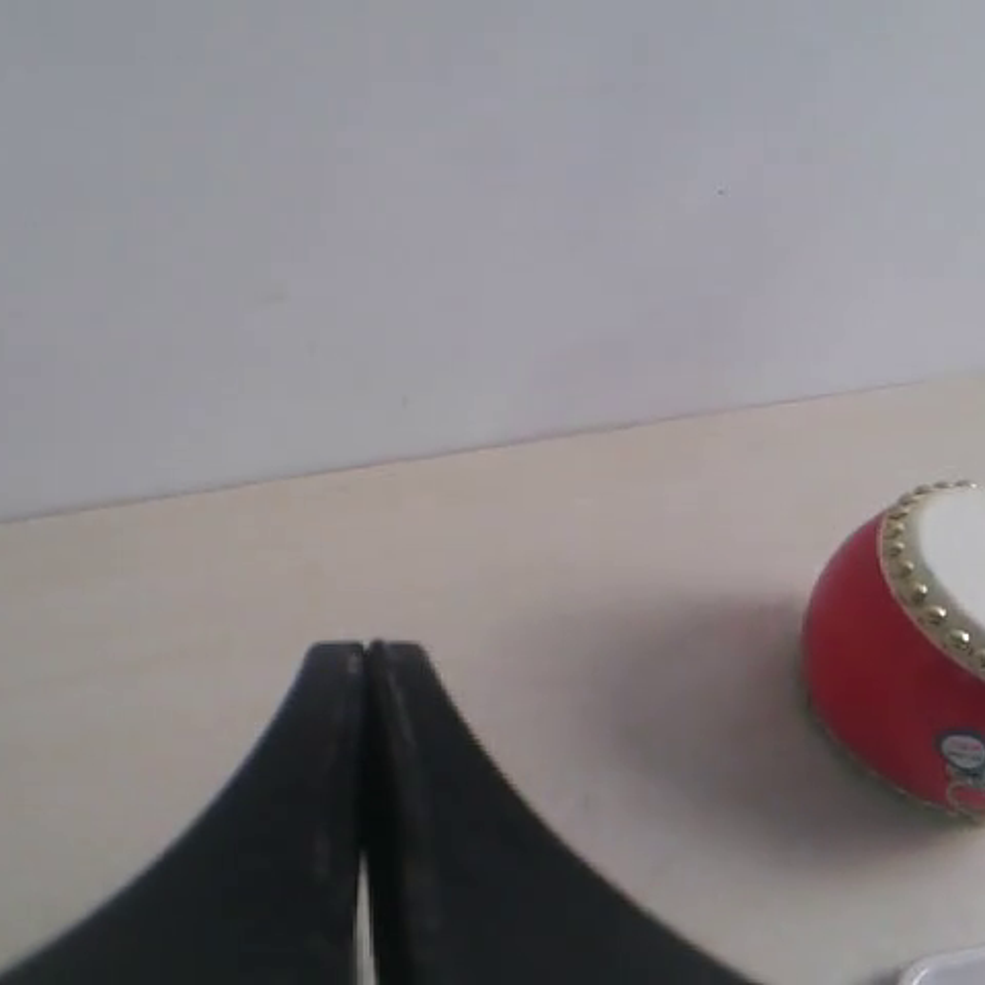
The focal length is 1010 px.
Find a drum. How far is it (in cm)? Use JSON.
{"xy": [903, 657], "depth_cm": 43.5}
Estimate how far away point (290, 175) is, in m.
0.440
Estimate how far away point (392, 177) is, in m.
0.459
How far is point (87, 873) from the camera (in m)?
0.405
